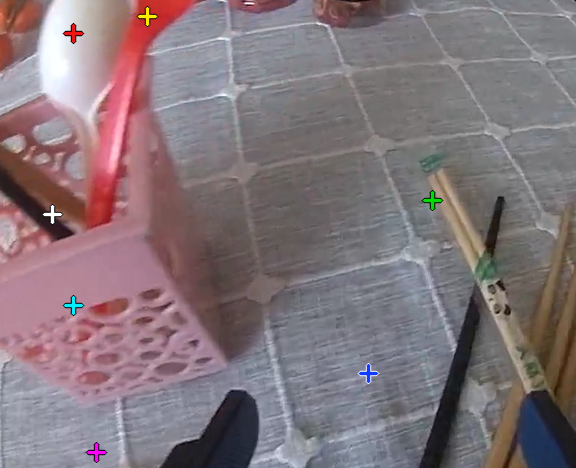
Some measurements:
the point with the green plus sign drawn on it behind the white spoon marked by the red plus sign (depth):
9.2 cm
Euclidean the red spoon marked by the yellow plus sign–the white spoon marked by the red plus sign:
3.1 cm
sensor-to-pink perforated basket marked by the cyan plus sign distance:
11.6 cm
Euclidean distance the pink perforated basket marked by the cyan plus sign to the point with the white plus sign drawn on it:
4.4 cm
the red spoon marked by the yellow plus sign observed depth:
11.1 cm
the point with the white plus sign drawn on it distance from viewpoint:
14.3 cm
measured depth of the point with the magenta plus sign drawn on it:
16.2 cm
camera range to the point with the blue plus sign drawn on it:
16.9 cm
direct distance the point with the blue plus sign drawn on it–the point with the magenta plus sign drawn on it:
11.9 cm
